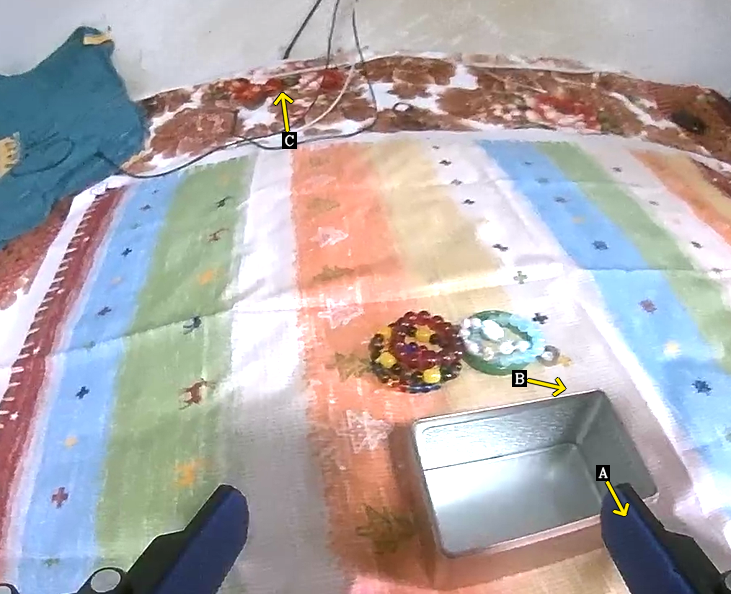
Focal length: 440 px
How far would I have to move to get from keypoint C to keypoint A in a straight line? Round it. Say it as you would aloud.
ninety-seven centimetres

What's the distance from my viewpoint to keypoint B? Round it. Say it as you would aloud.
thirty-five centimetres

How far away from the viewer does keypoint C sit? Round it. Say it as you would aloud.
eighty-nine centimetres

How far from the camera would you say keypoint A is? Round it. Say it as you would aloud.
eight centimetres

